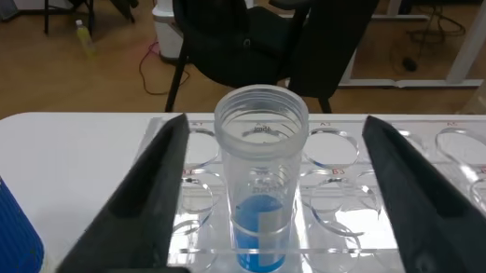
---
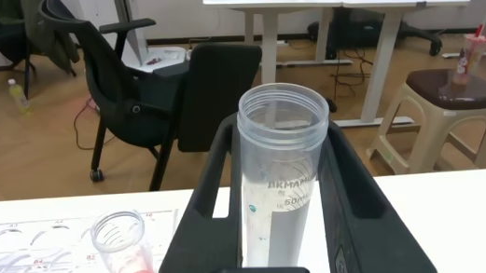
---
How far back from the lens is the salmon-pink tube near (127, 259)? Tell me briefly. I'd estimate 18.5 centimeters.
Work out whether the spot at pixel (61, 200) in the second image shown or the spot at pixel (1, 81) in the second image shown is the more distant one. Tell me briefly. That would be the spot at pixel (1, 81) in the second image shown.
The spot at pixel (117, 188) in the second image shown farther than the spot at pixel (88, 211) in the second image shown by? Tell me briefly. Estimated 103.3 centimeters.
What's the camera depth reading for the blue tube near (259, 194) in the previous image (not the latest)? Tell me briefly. Its depth is about 10.3 centimeters.
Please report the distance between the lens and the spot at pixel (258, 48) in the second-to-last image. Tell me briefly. Roughly 75.8 centimeters from the viewpoint.
